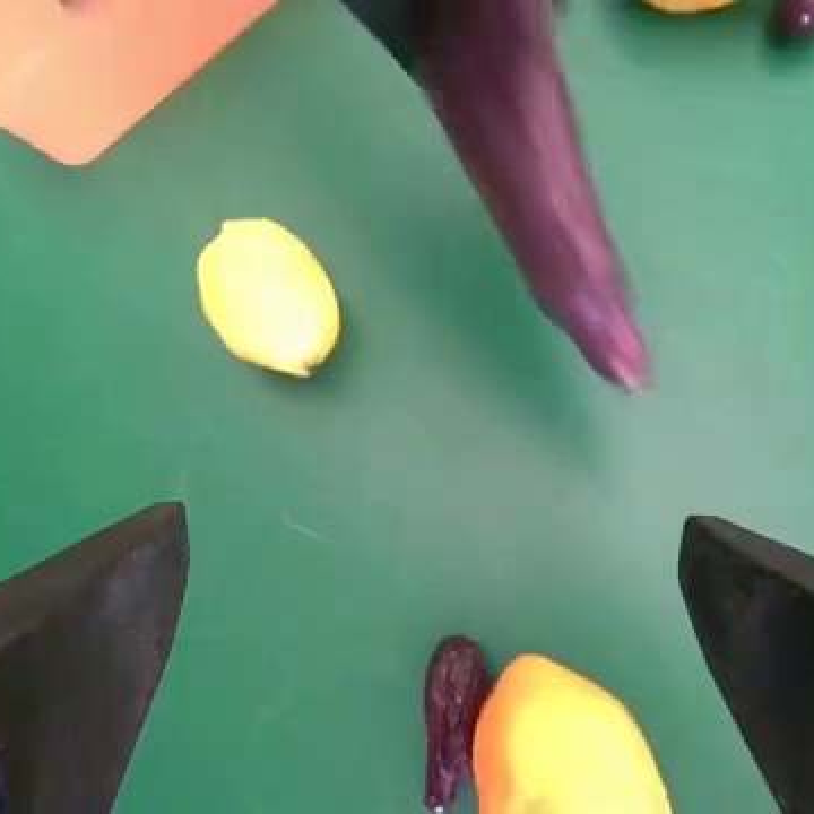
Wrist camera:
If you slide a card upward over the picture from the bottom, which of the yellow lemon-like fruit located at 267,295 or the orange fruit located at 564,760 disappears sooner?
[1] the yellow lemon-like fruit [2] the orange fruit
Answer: [2]
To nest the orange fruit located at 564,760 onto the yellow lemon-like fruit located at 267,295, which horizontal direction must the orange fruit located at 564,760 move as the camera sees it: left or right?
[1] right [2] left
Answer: [2]
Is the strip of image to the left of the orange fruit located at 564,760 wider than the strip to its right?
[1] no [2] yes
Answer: [2]
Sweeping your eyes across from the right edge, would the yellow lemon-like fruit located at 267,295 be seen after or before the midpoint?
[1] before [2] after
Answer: [2]
